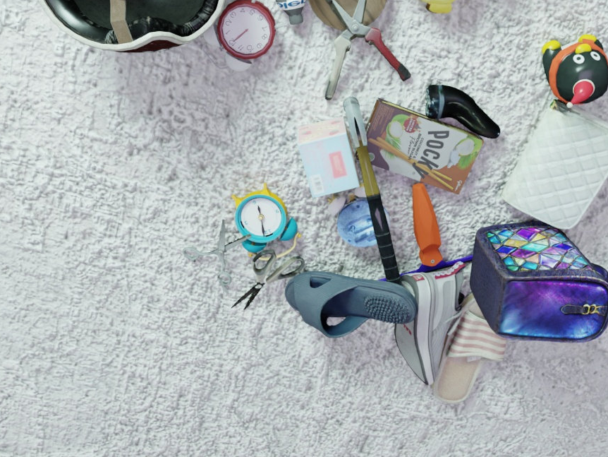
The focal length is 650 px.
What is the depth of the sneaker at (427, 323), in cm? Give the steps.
Edge pixels: (445, 268), (430, 385)
Physical size across the line of sight ≈ 21.6 cm
Size in the image = √((445 − 430)² + (385 − 268)²) = 118 px
Distance from the camera = focal length × physical size ÷ size in the image = 650 × 21.6 ÷ 118 = 119.0 cm
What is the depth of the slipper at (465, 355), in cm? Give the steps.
Edge pixels: (472, 295), (435, 396)
Physical size across the line of sight ≈ 20.5 cm
Size in the image = √((472 − 435)² + (396 − 295)²) = 108 px
Distance from the camera = focal length × physical size ÷ size in the image = 650 × 20.5 ÷ 108 = 123.4 cm
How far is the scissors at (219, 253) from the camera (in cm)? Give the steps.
Edge pixels: (183, 249), (229, 284)
Physical size across the line of sight ≈ 9.7 cm
Size in the image = √((229 − 183)² + (284 − 249)²) = 58 px
Distance from the camera = focal length × physical size ÷ size in the image = 650 × 9.7 ÷ 58 = 108.7 cm
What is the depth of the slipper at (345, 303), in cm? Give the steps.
Edge pixels: (284, 294), (416, 315)
Physical size across the line of sight ≈ 22.2 cm
Size in the image = √((416 − 284)² + (315 − 294)²) = 134 px
Distance from the camera = focal length × physical size ÷ size in the image = 650 × 22.2 ÷ 134 = 107.7 cm
